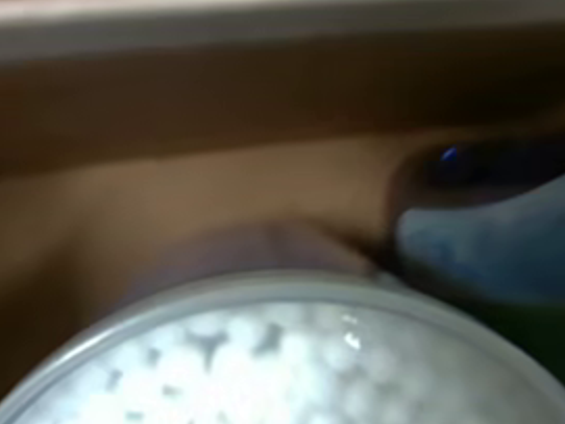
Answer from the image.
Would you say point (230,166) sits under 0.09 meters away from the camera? no
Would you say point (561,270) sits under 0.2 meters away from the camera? yes
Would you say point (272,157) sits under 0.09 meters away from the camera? no
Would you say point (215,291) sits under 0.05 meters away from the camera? no
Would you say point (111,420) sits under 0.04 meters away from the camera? no
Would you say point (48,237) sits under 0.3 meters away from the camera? yes
